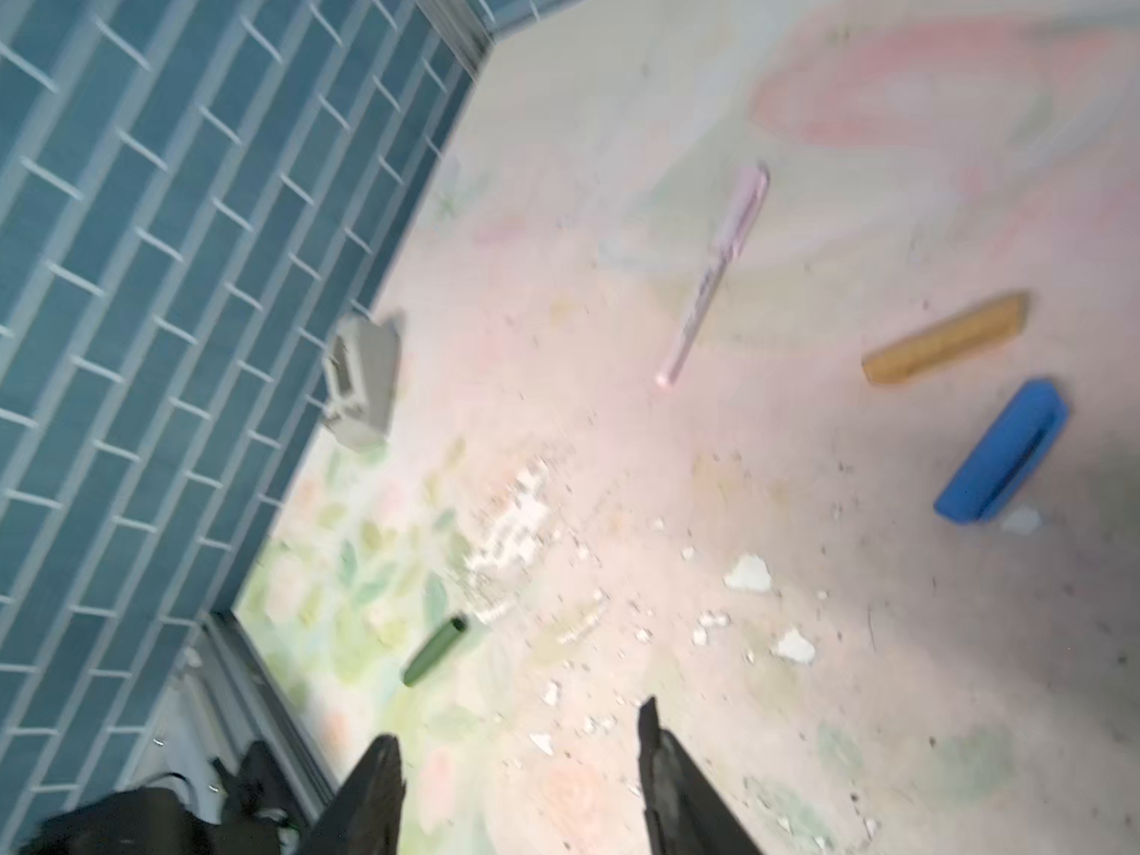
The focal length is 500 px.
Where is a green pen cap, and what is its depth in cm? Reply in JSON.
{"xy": [437, 651], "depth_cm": 34.6}
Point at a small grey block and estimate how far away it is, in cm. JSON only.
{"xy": [363, 380], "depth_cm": 48.1}
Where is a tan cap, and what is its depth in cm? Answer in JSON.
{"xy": [946, 336], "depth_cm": 22.0}
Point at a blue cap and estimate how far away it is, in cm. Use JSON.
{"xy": [1003, 449], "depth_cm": 19.6}
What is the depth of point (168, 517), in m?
0.549
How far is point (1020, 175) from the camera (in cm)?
23.2
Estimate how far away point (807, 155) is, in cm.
30.1
